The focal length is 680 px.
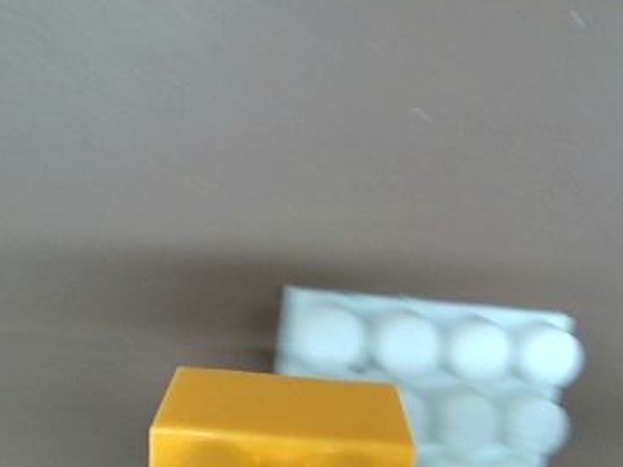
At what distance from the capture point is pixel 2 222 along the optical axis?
0.262 metres

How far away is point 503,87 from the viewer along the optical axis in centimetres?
28.9

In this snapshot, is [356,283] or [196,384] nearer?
[196,384]

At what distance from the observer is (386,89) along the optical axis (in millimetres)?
281

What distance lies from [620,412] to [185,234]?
225 millimetres

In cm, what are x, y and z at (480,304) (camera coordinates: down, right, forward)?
(3.2, 7.6, 30.3)

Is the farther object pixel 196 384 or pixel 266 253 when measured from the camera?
pixel 266 253

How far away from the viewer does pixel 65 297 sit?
270 mm

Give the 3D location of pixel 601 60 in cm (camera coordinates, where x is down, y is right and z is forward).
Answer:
(-7.5, 12.6, 29.5)

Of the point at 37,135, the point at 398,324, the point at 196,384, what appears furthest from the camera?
the point at 398,324

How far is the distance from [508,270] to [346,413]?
0.156 meters

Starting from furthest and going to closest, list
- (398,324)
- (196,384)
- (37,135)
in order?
(398,324), (37,135), (196,384)

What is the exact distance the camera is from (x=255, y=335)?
0.286 meters

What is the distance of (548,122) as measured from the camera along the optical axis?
0.295 m

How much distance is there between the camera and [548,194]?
11.82 inches

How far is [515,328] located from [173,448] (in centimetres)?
19.0

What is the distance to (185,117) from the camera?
0.881ft

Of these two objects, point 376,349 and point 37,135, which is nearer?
point 37,135

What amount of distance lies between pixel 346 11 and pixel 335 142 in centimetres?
5.2

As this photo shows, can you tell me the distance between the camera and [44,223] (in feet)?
0.868

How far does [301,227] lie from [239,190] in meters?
0.029

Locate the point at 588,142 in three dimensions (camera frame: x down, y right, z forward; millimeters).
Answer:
(-41, 123, 300)
